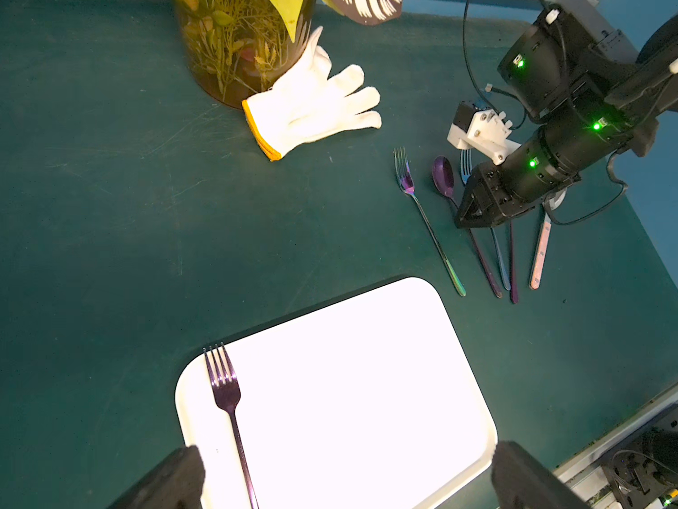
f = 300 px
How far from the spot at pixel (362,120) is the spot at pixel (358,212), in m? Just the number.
0.126
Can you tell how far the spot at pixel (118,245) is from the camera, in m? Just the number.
0.306
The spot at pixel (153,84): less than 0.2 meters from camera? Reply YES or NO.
NO
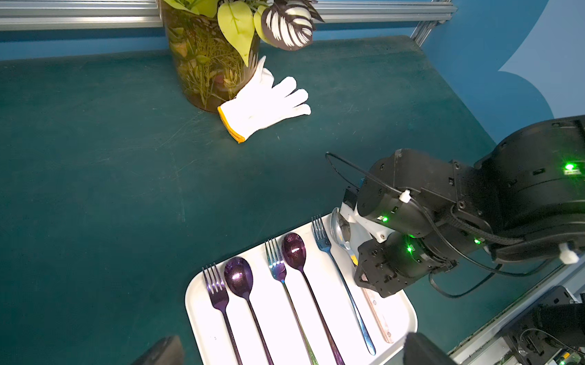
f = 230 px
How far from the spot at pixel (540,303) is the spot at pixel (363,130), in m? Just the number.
0.453
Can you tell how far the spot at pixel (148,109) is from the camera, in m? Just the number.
0.417
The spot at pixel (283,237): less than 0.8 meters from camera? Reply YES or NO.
YES
